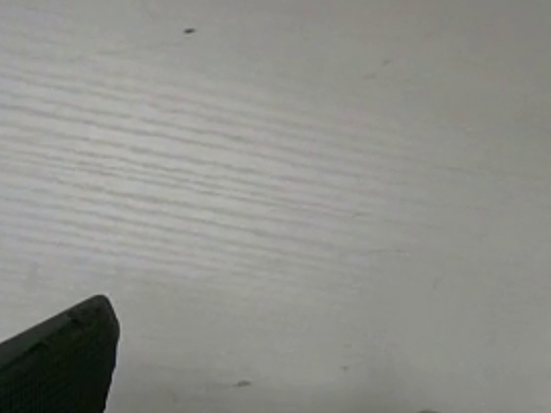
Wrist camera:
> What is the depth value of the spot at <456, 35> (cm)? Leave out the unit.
24.6
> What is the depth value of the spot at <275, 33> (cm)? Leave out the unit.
24.1
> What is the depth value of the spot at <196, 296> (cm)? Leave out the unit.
22.9
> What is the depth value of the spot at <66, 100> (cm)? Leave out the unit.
23.3
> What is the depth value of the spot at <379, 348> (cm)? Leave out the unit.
23.2
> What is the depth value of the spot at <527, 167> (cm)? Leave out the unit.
24.3
